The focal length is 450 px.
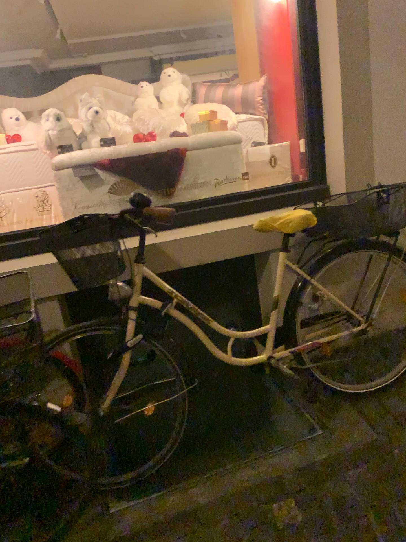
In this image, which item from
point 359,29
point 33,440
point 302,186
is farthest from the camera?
point 302,186

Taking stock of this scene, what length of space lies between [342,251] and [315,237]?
0.45 ft

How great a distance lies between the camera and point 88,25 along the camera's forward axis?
6.62 ft

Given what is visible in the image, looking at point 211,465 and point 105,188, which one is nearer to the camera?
point 211,465

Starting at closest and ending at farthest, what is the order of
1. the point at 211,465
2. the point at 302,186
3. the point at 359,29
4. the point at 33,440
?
the point at 33,440
the point at 211,465
the point at 359,29
the point at 302,186

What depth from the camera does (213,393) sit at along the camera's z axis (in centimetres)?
227

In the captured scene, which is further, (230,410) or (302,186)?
(302,186)

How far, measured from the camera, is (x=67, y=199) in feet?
7.10

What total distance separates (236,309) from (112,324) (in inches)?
33.3

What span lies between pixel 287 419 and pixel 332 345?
1.29 ft

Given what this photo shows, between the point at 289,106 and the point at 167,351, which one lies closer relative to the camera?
the point at 167,351

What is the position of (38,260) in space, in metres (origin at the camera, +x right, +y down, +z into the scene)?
(-0.69, -0.02, 1.88)

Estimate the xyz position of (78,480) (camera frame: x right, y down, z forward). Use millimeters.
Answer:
(-514, 895, 1867)

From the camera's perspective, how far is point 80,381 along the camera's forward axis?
1.93 m

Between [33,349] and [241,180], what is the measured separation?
1.44 m

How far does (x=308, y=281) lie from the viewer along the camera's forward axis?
1929mm

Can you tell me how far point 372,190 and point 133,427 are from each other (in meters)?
1.38

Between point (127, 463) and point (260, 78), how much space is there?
201cm

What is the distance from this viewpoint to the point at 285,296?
1.91 m

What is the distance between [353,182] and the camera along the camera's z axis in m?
2.26

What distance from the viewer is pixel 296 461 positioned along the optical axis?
5.87 ft

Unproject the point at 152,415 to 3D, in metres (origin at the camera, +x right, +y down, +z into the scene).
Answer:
(-0.21, 0.63, 1.90)

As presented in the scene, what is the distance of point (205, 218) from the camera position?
7.38 ft
